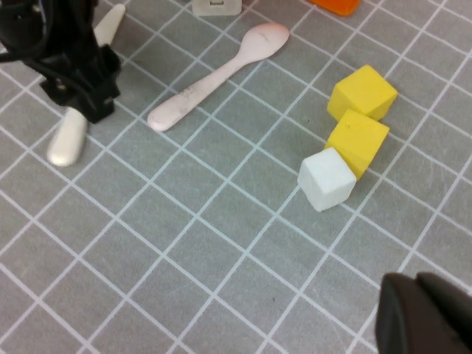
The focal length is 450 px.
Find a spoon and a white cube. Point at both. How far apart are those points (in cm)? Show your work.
Spoon: at (266, 38), depth ≈ 41.7 cm
White cube: at (327, 180), depth ≈ 33.1 cm
Offset in the image plane ≈ 13.8 cm
Depth offset = 41.7 − 33.1 = 8.6 cm
Total distance = √(offset in the image plane² + depth offset²) = √(13.8² + 8.6²) = 16.3 cm
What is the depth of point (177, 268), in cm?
33.8
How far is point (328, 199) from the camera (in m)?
0.34
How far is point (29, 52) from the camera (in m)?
0.29
